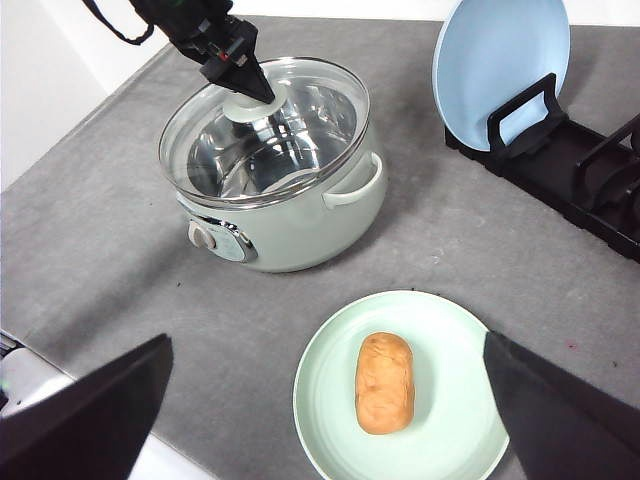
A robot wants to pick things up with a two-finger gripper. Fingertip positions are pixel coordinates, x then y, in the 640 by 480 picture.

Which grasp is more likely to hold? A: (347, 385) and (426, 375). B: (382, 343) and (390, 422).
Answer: A

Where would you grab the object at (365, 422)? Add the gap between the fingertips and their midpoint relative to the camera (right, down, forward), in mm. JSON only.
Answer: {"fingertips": [[347, 386], [427, 383]], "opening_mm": 74, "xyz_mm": [54, 136, 421]}

